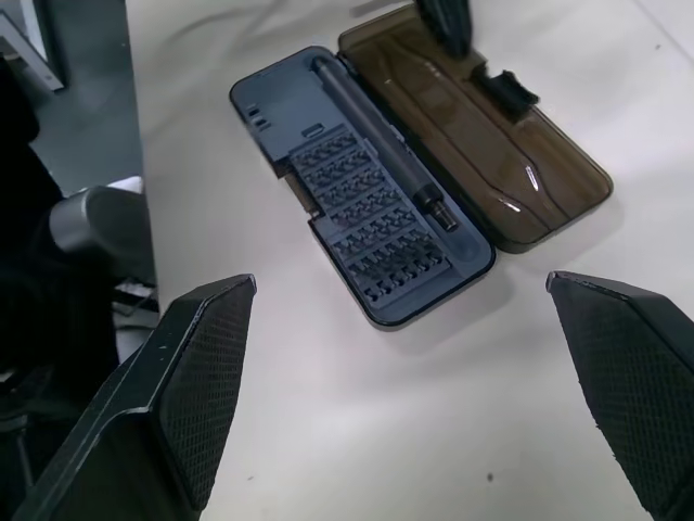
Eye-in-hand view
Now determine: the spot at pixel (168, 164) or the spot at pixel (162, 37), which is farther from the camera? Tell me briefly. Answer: The spot at pixel (162, 37) is further away.
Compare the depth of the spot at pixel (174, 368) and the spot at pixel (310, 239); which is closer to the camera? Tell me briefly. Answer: It's the spot at pixel (174, 368).
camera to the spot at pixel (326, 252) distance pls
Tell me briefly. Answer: Roughly 24.1 centimetres from the viewpoint.
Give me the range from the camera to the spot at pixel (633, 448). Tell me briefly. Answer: Approximately 7.2 centimetres.
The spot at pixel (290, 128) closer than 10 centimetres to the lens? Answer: no
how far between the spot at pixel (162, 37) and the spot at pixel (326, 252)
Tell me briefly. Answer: Straight line: 24.3 centimetres.
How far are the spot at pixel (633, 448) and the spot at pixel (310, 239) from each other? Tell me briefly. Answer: roughly 19.9 centimetres
